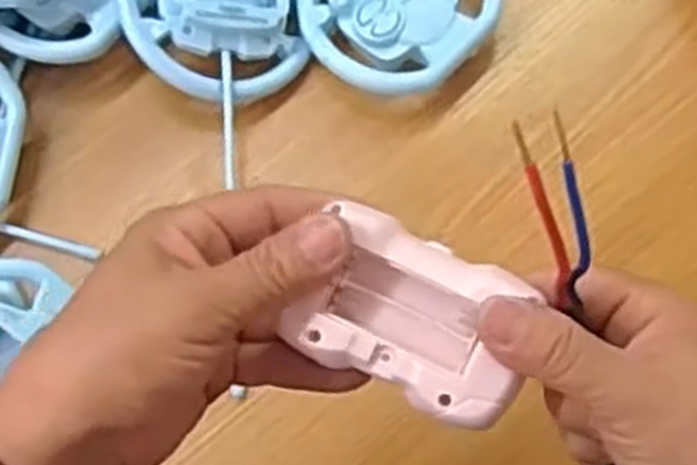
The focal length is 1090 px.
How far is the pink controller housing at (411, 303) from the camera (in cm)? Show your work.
Endpoints: (296, 303), (511, 405)
Actual span ≈ 7.8 cm
Apparent span = √((511 - 296)² + (405 - 303)²) = 238 px
Depth = focal length · actual span / apparent span = 1090 · 7.8 / 238 = 35.7 cm
